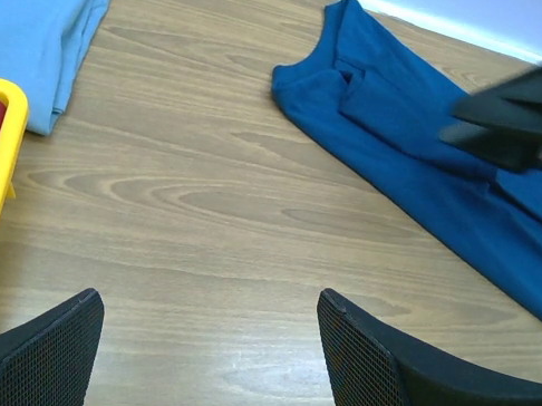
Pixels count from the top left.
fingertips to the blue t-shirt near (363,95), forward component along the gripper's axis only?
0.339 m
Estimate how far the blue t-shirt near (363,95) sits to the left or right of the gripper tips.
0.153 m right
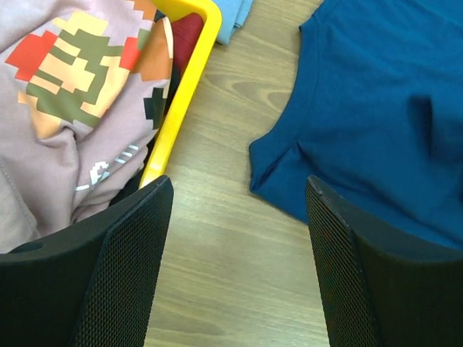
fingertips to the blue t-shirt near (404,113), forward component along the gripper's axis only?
0.171 m
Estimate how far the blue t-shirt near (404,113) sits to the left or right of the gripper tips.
0.168 m right
